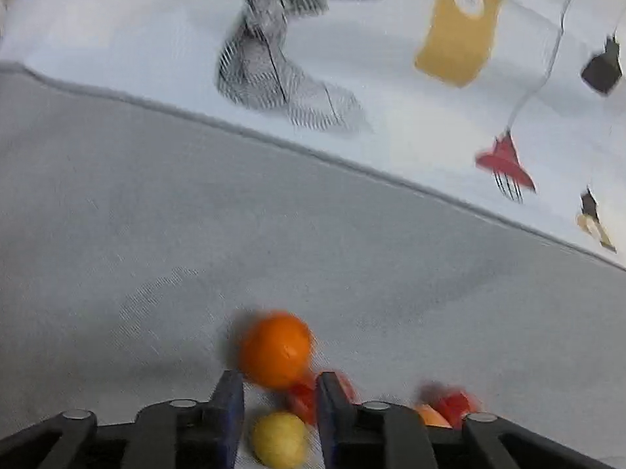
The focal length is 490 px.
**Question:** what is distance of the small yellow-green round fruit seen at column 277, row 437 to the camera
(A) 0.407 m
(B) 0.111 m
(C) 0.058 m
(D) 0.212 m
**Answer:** (D)

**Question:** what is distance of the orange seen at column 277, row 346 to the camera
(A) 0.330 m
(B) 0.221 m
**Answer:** (B)

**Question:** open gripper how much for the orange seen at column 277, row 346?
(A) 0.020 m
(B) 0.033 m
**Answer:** (B)

